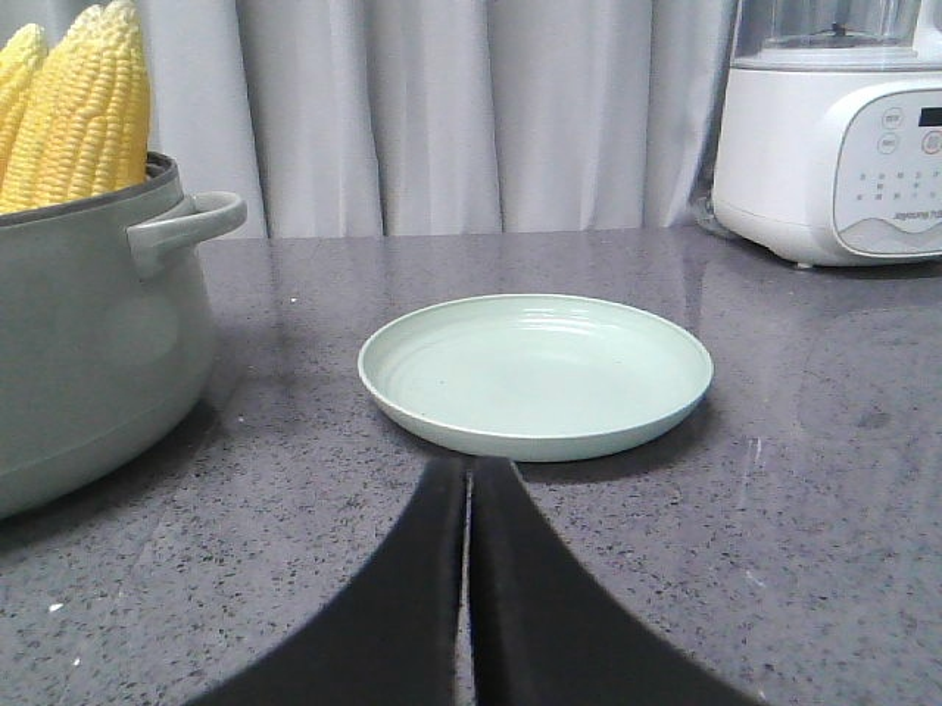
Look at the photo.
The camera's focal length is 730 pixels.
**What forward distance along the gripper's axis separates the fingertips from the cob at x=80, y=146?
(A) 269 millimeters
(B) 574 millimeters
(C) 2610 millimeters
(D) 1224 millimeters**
A

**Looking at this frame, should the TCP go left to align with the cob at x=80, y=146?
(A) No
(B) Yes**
B

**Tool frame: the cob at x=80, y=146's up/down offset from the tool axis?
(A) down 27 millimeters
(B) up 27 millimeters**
B

